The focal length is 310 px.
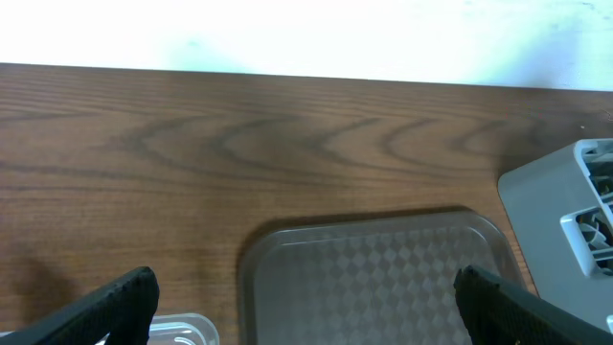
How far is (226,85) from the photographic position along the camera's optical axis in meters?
0.383

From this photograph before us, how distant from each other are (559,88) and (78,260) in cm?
70.4

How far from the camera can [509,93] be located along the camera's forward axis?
48.6cm

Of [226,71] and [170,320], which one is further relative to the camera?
[226,71]

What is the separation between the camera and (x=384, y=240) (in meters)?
0.336

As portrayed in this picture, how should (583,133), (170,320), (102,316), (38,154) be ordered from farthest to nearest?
(583,133)
(38,154)
(170,320)
(102,316)

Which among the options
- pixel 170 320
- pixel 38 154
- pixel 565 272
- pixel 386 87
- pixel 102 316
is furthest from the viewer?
pixel 386 87

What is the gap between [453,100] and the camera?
0.453 m

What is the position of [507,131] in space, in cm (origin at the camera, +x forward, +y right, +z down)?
(44.9, 28.8, -6.0)

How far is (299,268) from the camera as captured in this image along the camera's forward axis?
1.001ft

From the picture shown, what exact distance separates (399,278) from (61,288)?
1.016 ft

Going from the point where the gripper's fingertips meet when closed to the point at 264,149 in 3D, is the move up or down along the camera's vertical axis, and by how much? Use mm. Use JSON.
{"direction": "up", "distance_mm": 60}

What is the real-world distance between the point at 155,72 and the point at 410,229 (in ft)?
1.148

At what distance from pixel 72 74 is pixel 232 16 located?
195 millimetres

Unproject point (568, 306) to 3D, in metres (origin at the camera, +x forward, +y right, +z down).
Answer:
(0.322, 0.271, 0.139)

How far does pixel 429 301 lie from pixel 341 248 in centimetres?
10.6

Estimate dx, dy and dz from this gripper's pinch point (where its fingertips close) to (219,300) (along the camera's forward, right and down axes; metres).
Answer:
(0.186, -0.080, 0.082)

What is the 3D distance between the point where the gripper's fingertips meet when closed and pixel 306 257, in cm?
22.2

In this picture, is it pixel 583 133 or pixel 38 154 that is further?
pixel 583 133

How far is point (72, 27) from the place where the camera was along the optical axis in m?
0.314

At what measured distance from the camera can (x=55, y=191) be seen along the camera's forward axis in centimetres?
29.1

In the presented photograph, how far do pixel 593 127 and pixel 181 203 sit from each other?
0.618 metres

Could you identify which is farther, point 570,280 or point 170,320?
point 570,280

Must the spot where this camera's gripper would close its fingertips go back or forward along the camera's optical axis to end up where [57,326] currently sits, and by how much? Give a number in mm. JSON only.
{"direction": "back", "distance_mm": 35}

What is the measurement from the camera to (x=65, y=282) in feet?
0.862

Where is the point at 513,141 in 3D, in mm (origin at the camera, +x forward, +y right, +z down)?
(443, 294, -45)

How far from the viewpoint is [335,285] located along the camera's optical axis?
306mm
